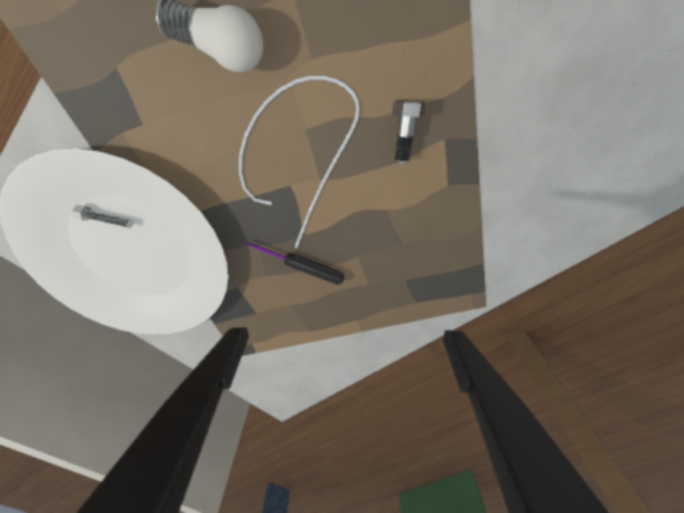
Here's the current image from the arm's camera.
Q1. How far back from the lens is the point at (178, 75)? (in centimetres)
A1. 26.4 centimetres.

Q2. How far back from the lens is the point at (537, 72)? (in centimetres)
A2. 26.1 centimetres.

Q3. How far back from the lens is the point at (10, 43)? (in centimetres)
A3. 91.8 centimetres.

Q4. How far back from the lens is the screwdriver @ (307, 266)? (in centimetres)
A4. 34.9 centimetres.

Q5. How far back from the lens is the point at (326, 262)? (in centimetres)
A5. 36.5 centimetres.

Q6. How far back from the lens is the bulb @ (214, 32)? (in centimetres)
A6. 21.5 centimetres.

Q7. How far does the camera sit from the plate @ (108, 259)? (in centimetres)
A7. 36.1 centimetres.

Q8. What's the camera's distance to the bolt @ (406, 126)? (in centimetres)
A8. 26.5 centimetres.

